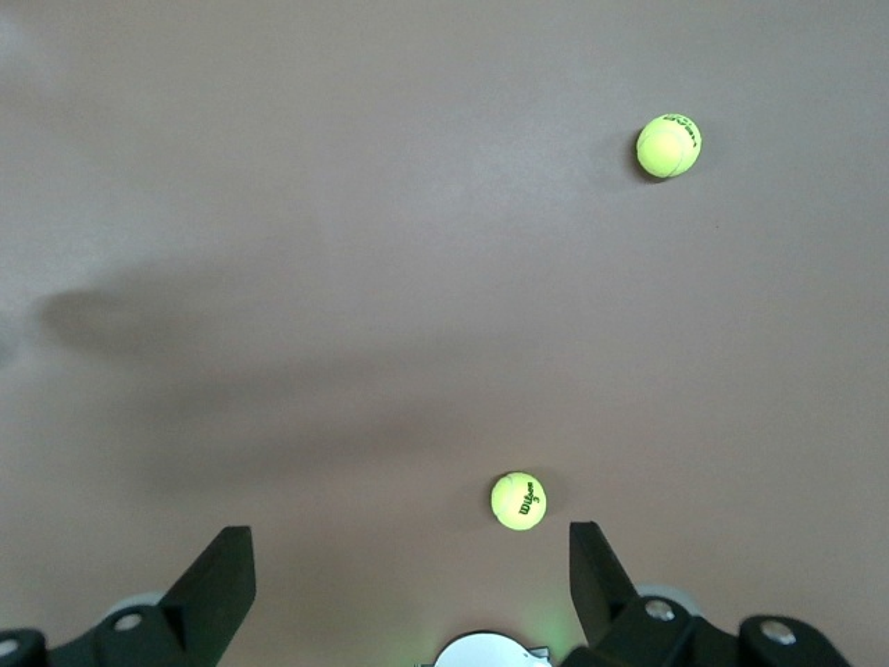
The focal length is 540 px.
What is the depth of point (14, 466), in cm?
70.6
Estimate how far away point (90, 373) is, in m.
0.683
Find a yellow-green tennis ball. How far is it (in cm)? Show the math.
Position in the image: (668, 145)
Opposite edges: (636, 145), (700, 145)
Apparent size = 700 - 636 = 64 px
Real size: about 6.6 cm
Depth = focal length * real size / apparent size = 540 * 6.6 / 64 = 55.7 cm
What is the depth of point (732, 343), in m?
0.660
